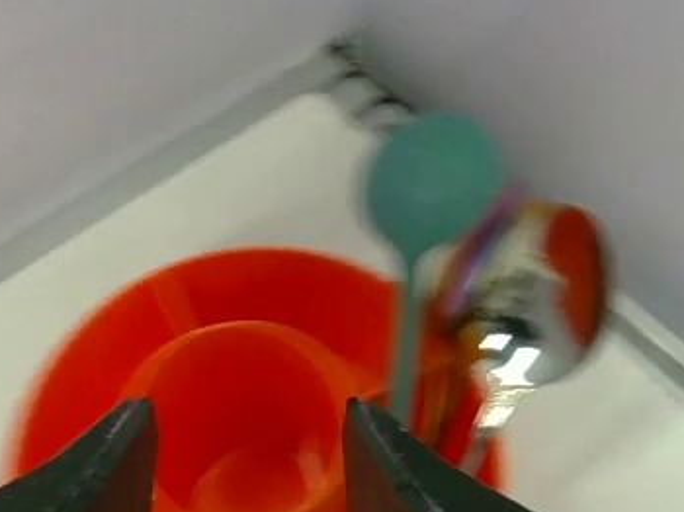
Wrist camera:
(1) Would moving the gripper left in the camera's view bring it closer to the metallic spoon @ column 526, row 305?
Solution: no
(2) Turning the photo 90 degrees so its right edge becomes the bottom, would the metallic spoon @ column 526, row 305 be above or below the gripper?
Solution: below
